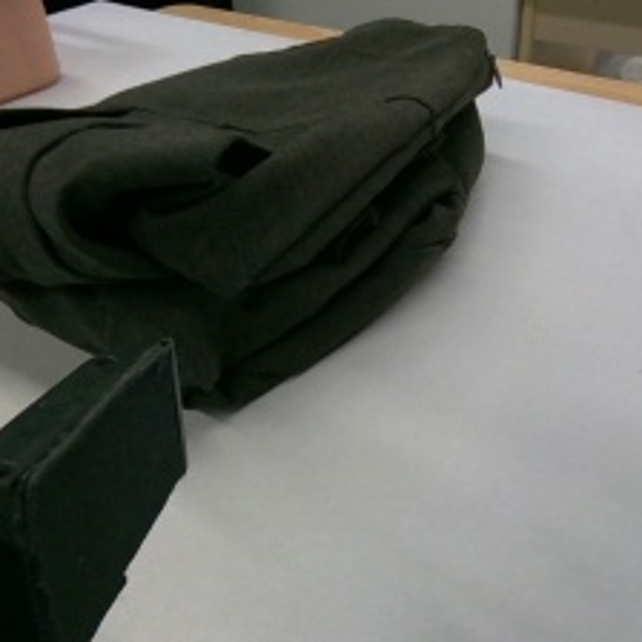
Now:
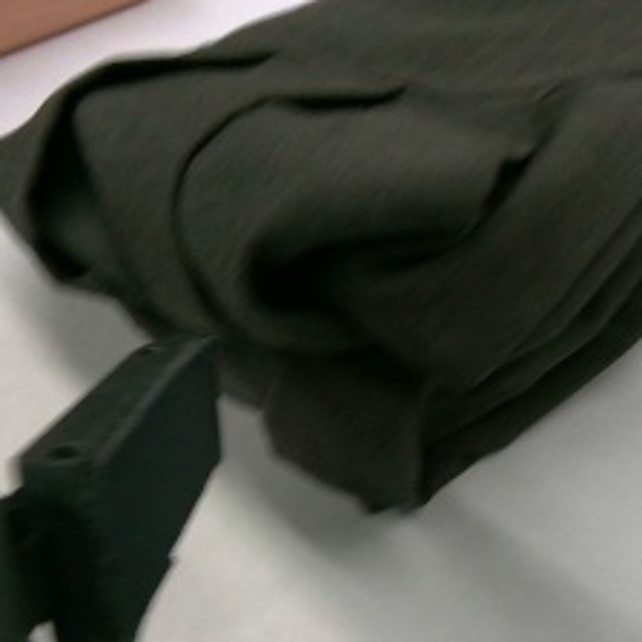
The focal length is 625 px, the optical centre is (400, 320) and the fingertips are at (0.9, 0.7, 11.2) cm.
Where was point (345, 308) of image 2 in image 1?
[143, 243]
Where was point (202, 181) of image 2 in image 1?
[44, 169]
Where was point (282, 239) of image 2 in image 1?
[84, 188]
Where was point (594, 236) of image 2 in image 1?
[324, 196]
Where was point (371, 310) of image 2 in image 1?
[156, 240]
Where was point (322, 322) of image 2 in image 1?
[131, 257]
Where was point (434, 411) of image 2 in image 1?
[231, 332]
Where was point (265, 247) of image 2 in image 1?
[73, 194]
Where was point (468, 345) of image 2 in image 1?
[227, 264]
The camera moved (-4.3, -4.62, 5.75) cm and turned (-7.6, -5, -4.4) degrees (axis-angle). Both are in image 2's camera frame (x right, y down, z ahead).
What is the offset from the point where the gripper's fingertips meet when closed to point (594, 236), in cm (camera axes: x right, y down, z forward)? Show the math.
In image 1: (324, 196)
Lens distortion: small
Corrected for the turn = (324, 196) rotated by (7.6, 5, 4.4) degrees = (390, 104)
Shift in x = 390 - 594 = -204 px
Pixels from centre = 390 - 400 = -10 px
Depth = (focal length * move right - pixels from centre * move ahead) / shift = (625 * (-4.3) - (-10) * 5.75) / (-204) = (-2687.5 - (-57.5)) / (-204) = -2630 / (-204) = 12.9 cm
Right of the camera = (x - centre x) * depth / focal length = (594 - 400) * 12.9 / 625 = 4.0 cm
Down from the camera = (y - centre y) * depth / focal length = (236 - 320) * 12.9 / 625 = -1.7 cm
Offset = (right, down, depth) - fingertips = (4.0, -1.7, 12.9) - (0.9, 0.7, 11.2) = (3.1, -2.4, 1.7) cm
Between the fingers? no
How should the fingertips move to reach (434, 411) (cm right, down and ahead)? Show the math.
In image 1: (231, 332)
Lens distortion: small
Corrected for the turn = (231, 332) rotated by (7.6, 5, 4.4) degrees = (290, 239)
Shift in y = 239 - 411 = -172 px
Pixels from centre = 239 - 320 = -81 px
Depth = (focal length * move down - pixels from centre * move ahead) / shift = (625 * (-4.62) - (-81) * 5.75) / (-172) = (-2887.5 - (-465.75)) / (-172) = -2421.75 / (-172) = 14.1 cm
Right of the camera = (x - centre x) * depth / focal length = (434 - 400) * 14.1 / 625 = 0.8 cm
Down from the camera = (y - centre y) * depth / focal length = (411 - 320) * 14.1 / 625 = 2.1 cm
Offset = (right, down, depth) - fingertips = (0.8, 2.1, 14.1) - (0.9, 0.7, 11.2) = (-0.1, 1.4, 2.9) cm
Between the fingers? no
